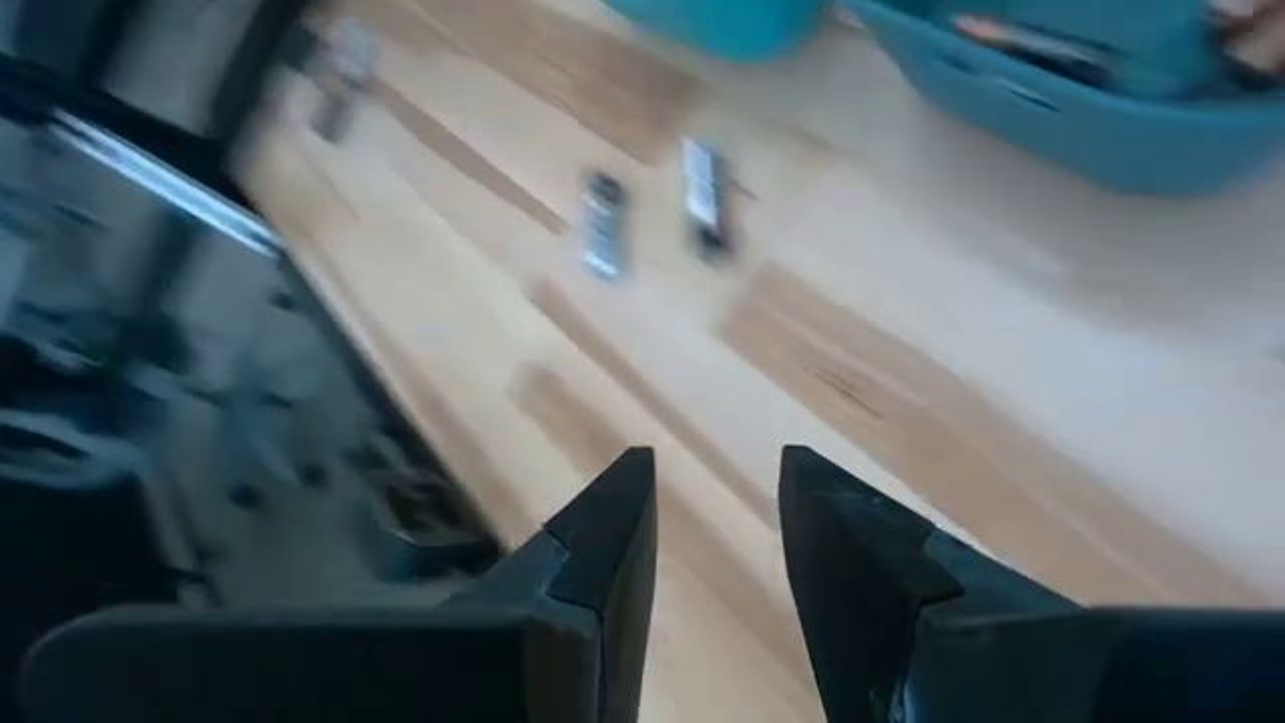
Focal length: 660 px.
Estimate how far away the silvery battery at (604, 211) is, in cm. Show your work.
True size: about 5.0 cm
Endpoints: (604, 173), (604, 276)
Size in the image = 276 - 173 = 103 px
Distance = focal length * true size / size in the image = 660 * 5.0 / 103 = 32.0 cm
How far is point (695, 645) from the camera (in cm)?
25.4
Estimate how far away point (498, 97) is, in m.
0.380
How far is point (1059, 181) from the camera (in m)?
0.211
